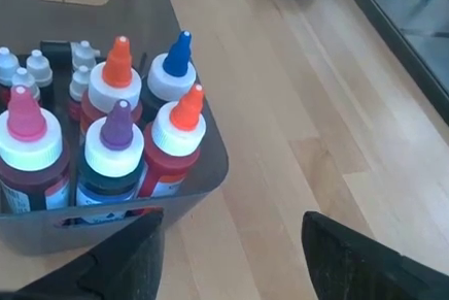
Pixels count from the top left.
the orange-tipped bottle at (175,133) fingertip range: 6.7cm
